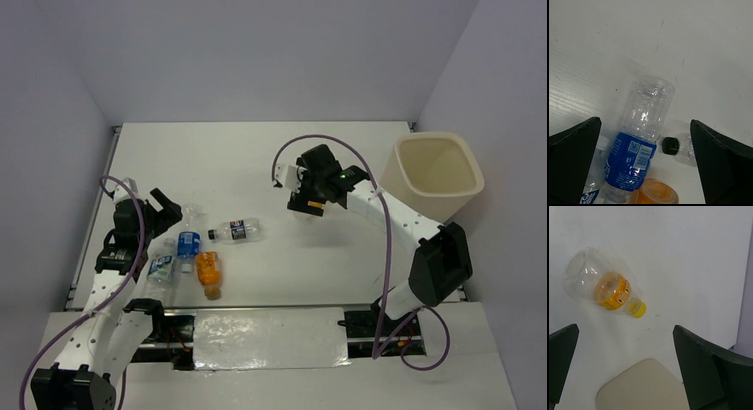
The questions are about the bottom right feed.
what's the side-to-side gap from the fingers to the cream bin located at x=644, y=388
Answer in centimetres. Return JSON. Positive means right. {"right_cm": 3.2}
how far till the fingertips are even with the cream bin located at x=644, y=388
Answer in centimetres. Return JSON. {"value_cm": 0.6}
